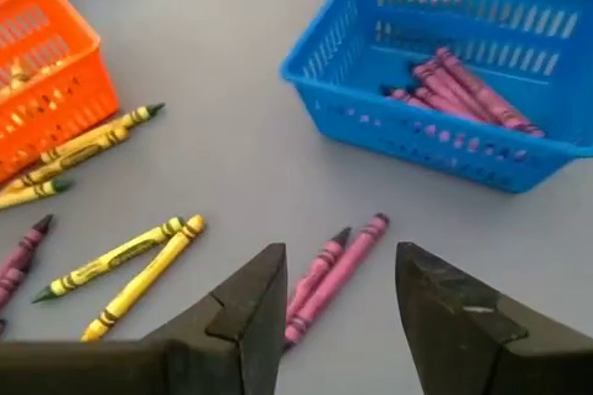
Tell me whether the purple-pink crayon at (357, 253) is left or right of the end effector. Right.
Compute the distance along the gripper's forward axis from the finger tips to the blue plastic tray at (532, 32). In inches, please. ~6.3 inches.
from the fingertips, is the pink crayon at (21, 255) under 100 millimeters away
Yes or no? No.
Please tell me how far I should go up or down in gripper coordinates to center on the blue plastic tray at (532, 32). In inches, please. 2.5 inches up.
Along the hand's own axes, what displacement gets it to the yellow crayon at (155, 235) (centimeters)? 9.5 centimeters to the left, then 4.5 centimeters down, then 11.0 centimeters forward.
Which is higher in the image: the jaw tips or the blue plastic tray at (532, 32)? The blue plastic tray at (532, 32).
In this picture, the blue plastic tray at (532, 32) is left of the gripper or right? Right.
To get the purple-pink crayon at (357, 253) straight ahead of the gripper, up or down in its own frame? Down.
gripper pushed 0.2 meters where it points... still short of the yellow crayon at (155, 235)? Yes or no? No.
